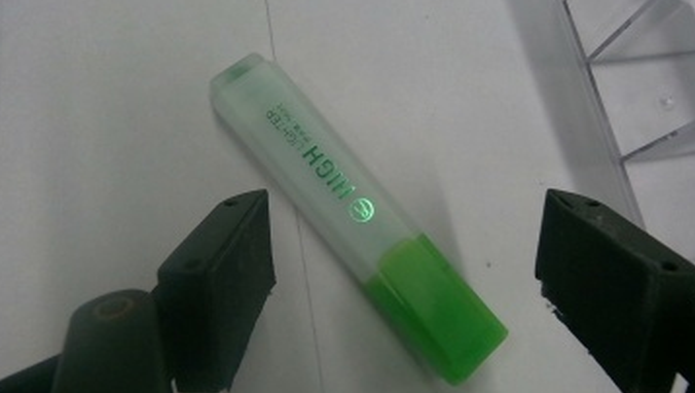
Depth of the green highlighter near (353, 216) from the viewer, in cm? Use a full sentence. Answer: The camera is separated from the green highlighter near (353, 216) by 12.8 cm.
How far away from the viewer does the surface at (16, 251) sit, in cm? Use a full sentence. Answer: Looking through the camera, the surface at (16, 251) is about 13.3 cm away.
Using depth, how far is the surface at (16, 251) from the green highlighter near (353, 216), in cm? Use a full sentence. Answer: Measured point to point, the surface at (16, 251) and the green highlighter near (353, 216) are 10.4 cm apart.
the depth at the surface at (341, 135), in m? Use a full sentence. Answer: The estimated depth of the surface at (341, 135) from the camera is 0.149 m.
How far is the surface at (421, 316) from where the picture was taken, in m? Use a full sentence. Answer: Relative to the camera, the surface at (421, 316) sits at a depth of 0.120 m.
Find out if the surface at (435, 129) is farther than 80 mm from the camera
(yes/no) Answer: Yes.
